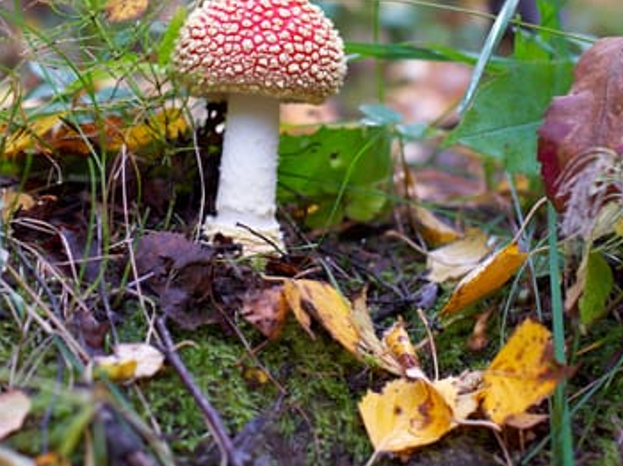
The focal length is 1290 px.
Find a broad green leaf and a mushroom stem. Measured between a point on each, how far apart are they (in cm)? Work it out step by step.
Broad green leaf: pixel (513, 112), depth: about 56.7 cm
Mushroom stem: pixel (248, 176), depth: about 57.5 cm
Offset in the image plane: about 11.9 cm
Depth offset = 57.5 - 56.7 = 0.8 cm
Distance = sqrt(offset in the image plane^2 + depth offset^2) = sqrt(11.9^2 + 0.8^2) = 11.9 cm
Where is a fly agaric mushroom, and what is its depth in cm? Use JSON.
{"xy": [253, 91], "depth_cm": 55.4}
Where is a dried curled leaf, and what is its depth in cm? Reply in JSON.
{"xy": [353, 326], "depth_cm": 50.1}
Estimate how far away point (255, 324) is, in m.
0.50
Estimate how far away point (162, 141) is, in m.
0.56
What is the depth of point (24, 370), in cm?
46.3
